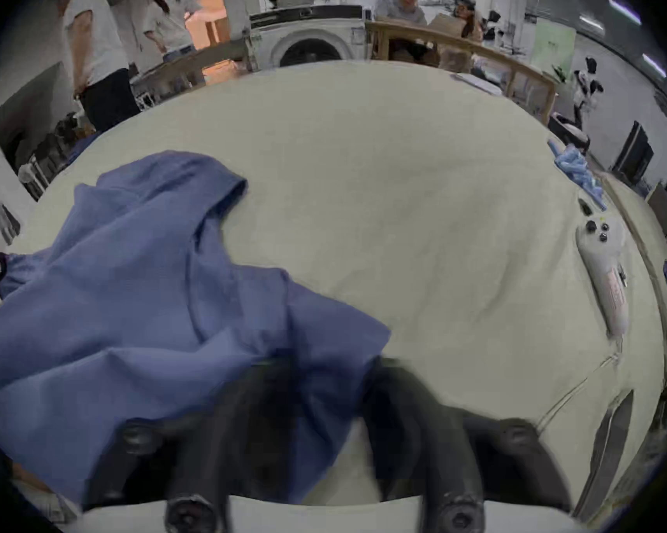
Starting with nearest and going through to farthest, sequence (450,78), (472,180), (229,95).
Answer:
(472,180), (229,95), (450,78)

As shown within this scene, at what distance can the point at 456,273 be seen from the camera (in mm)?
127

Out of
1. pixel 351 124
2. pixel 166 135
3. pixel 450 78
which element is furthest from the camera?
pixel 450 78

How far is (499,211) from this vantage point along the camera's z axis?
0.154 metres

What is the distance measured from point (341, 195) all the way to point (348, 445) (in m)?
0.156

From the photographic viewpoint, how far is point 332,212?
0.154m

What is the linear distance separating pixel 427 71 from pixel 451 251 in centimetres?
71.9

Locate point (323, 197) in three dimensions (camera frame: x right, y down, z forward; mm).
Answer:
(-8, -52, 162)

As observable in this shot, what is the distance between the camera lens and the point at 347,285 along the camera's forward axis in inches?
4.97

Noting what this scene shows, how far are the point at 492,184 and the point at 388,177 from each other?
0.112 meters

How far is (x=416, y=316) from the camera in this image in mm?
116

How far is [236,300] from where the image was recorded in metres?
0.102

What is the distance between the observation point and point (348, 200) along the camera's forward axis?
160 millimetres

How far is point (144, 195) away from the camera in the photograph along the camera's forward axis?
142 millimetres

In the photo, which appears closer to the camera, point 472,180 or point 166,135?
point 472,180

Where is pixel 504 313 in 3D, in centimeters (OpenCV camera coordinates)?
(10.9, 3.1, 11.2)

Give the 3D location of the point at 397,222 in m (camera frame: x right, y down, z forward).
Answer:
(0.045, -0.030, 0.148)

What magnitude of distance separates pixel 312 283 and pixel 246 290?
0.038 meters

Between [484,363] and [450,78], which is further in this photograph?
[450,78]

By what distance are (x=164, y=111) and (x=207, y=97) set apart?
179 mm

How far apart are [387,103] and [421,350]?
337 mm

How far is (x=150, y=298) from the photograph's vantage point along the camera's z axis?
103 mm

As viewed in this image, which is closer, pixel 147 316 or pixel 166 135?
pixel 147 316
